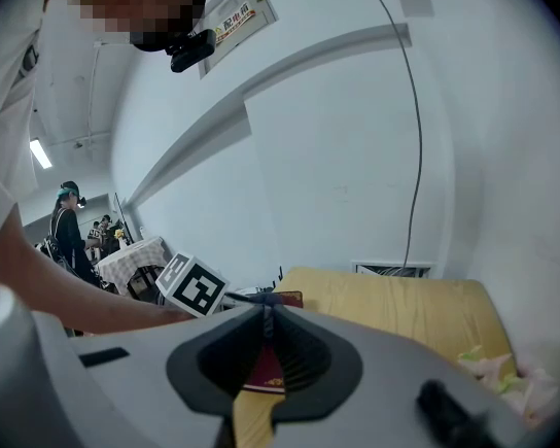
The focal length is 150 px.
further back: the spot at (x=254, y=175) or the spot at (x=232, y=220): the spot at (x=232, y=220)
closest to lens, the spot at (x=288, y=110) or the spot at (x=223, y=235): the spot at (x=288, y=110)
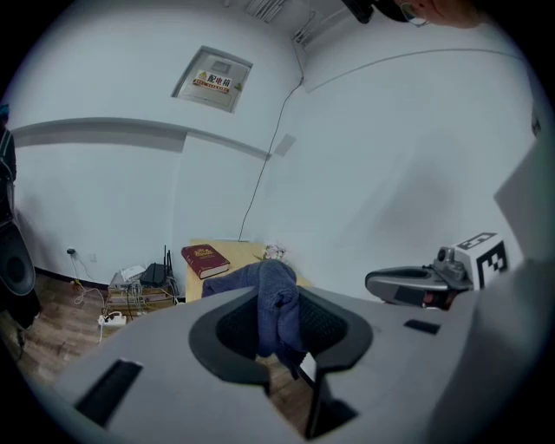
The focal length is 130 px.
further back: the spot at (x=381, y=197) or the spot at (x=319, y=107): the spot at (x=319, y=107)
closest to lens, the spot at (x=316, y=230) or the spot at (x=164, y=253): the spot at (x=316, y=230)
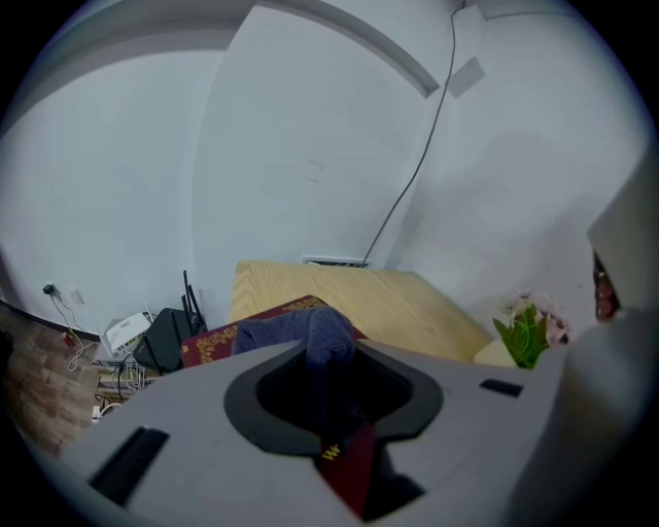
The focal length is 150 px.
further back: the spot at (x=327, y=352) or the spot at (x=366, y=133): the spot at (x=366, y=133)
closest to lens, the spot at (x=287, y=183) or the spot at (x=211, y=340): the spot at (x=211, y=340)
